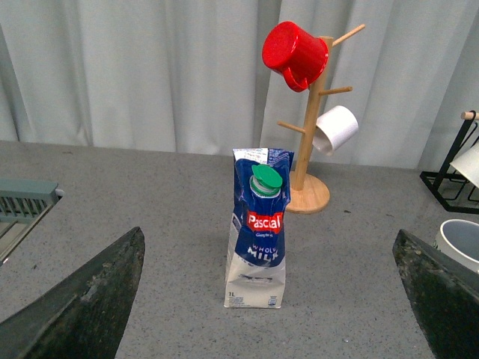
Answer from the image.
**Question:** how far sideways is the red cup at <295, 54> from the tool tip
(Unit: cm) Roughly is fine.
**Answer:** 6 cm to the right.

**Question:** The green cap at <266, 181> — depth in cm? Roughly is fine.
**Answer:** 29 cm.

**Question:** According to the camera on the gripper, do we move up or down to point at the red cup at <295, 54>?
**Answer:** Up.

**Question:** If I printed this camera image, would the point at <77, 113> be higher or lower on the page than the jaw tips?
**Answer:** Higher.

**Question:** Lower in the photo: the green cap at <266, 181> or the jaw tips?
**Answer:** The jaw tips.

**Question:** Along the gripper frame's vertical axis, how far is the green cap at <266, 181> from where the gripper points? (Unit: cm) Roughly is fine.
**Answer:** 7 cm down.

